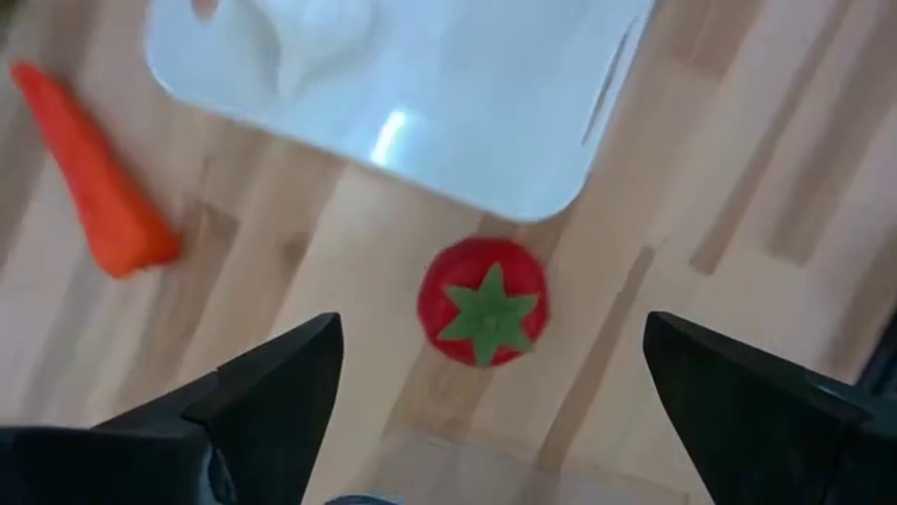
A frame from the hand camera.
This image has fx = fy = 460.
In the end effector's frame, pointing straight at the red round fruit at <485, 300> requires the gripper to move down.
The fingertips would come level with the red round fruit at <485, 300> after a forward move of 3.6 inches.
